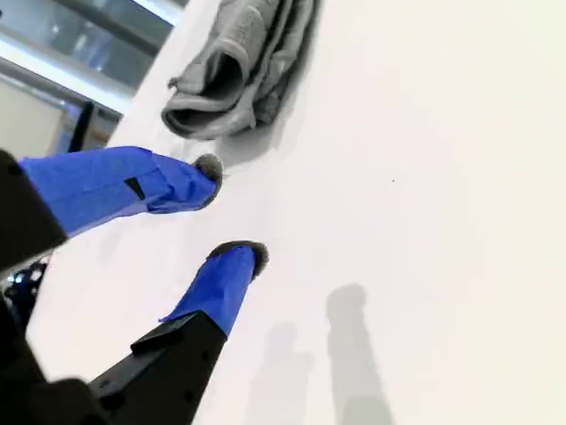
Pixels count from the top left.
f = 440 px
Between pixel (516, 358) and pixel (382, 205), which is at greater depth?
Pixel (382, 205) is the farther one.

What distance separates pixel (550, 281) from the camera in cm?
Approximately 11.8 cm.

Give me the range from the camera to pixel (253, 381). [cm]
Its depth is about 20.0 cm.

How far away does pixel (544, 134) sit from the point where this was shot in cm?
13.6 cm.

